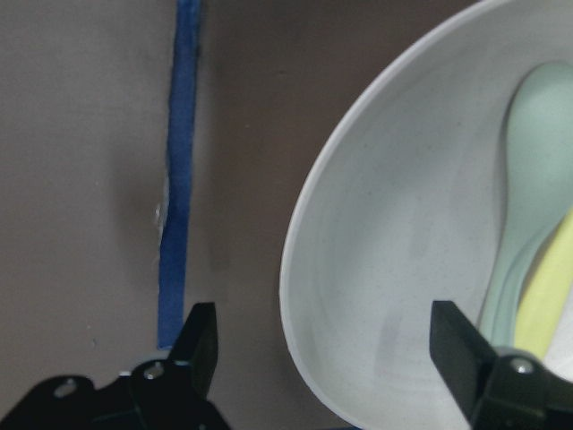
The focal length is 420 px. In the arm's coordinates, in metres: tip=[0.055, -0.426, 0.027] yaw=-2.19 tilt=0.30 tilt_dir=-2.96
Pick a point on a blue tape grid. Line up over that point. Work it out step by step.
Blue tape grid: at (182, 98)
Spot straight below the gripper: (317, 300)
Gap right in the image ≈ -0.044 m
Gap up in the image ≈ 0.079 m
Image right, in the arm's axes = (cos(yaw), sin(yaw)) = (cos(-2.19), sin(-2.19)) = (-0.580, -0.814)
Image up, in the arm's axes = (-sin(yaw), cos(yaw)) = (0.814, -0.580)
Move = gap right · image right + gap up · image up = -0.044 · (-0.580, -0.814) + 0.079 · (0.814, -0.580) = (0.090, -0.010) m
Goal = tip + move = (0.055, -0.426) + (0.090, -0.010) = (0.145, -0.436) m
Length of the move = √(0.090² + (-0.010)²) = 0.091 m
Lined up before moving (within 0.02 m)? 0.091 ≥ 0.02, so no
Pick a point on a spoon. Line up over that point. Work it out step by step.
Spoon: at (540, 120)
Spot straight below the gripper: (317, 300)
Gap right in the image ≈ 0.085 m
Gap up in the image ≈ 0.067 m
Image right, in the arm's axes = (cos(yaw), sin(yaw)) = (cos(-2.19), sin(-2.19)) = (-0.580, -0.814)
Image up, in the arm's axes = (-sin(yaw), cos(yaw)) = (0.814, -0.580)
Move = gap right · image right + gap up · image up = 0.085 · (-0.580, -0.814) + 0.067 · (0.814, -0.580) = (0.005, -0.108) m
Goal = tip + move = (0.055, -0.426) + (0.005, -0.108) = (0.060, -0.534) m
Length of the move = √(0.005² + (-0.108)²) = 0.108 m
Lined up before moving (within 0.02 m)? 0.108 ≥ 0.02, so no
